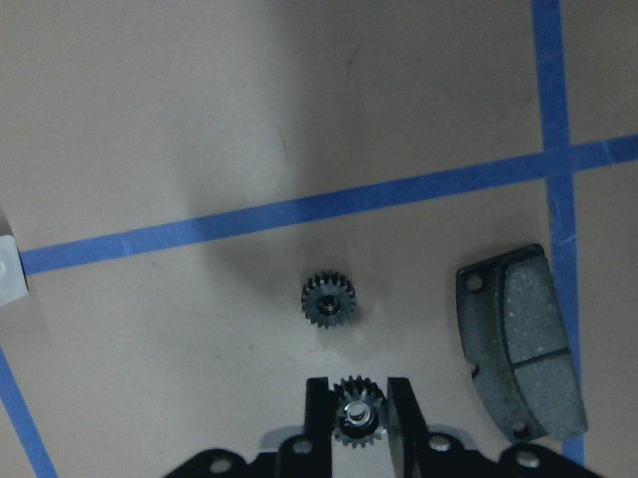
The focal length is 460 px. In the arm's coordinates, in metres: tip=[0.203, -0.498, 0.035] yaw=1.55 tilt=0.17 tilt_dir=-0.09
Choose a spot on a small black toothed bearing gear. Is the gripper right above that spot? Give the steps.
Small black toothed bearing gear: pixel (329, 303)
Going straight down, the gripper lands at: (357, 405)
Offset right in the picture ≈ -0.010 m
Offset up in the picture ≈ 0.025 m
Picture right, in the arm's axes = (cos(yaw), sin(yaw)) = (cos(1.55), sin(1.55)) = (0.021, 1.000)
Picture up, in the arm's axes = (-sin(yaw), cos(yaw)) = (-1.000, 0.021)
Move = offset right × picture right + offset up × picture up = -0.010 × (0.021, 1.000) + 0.025 × (-1.000, 0.021) = (-0.025, -0.009) m
Goal = tip + move = (0.203, -0.498) + (-0.025, -0.009) = (0.178, -0.507) m
Length of the move = √((-0.025)² + (-0.009)²) = 0.027 m
Lined up (within 0.02 m)? 0.027 ≥ 0.02, so no
